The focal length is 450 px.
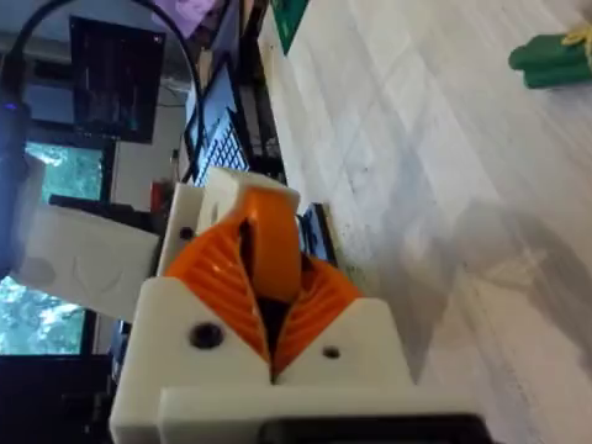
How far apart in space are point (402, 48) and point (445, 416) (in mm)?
340

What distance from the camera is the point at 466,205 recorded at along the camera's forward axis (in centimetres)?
30.6

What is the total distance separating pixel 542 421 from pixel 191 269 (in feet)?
0.67

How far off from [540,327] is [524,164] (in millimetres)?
91

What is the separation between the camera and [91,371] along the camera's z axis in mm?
1495

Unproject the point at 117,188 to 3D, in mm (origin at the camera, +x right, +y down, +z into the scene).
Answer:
(-1061, -202, 2617)

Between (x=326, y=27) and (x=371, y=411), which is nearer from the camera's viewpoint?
(x=371, y=411)

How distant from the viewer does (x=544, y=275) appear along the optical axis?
251 mm

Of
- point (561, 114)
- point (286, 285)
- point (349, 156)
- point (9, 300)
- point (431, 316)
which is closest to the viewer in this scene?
point (286, 285)

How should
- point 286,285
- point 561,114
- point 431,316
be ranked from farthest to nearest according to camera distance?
point 431,316 → point 561,114 → point 286,285

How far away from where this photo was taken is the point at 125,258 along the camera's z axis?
0.26 metres

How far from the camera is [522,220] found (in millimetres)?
266

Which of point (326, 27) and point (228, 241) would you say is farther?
point (326, 27)

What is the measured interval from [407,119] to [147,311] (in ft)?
0.96

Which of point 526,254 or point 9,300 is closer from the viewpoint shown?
point 526,254

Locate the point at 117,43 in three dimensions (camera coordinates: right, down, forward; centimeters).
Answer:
(-68.8, -68.9, 168.9)

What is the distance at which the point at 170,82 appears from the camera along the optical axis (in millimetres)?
2012

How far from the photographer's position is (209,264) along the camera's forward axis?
16.9 cm

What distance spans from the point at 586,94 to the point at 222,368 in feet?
0.74

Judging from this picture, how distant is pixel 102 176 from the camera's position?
280.0cm

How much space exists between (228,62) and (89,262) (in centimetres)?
59.5

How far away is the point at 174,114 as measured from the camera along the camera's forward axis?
8.813ft

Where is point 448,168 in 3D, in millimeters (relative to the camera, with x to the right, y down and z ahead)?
(106, -38, 326)
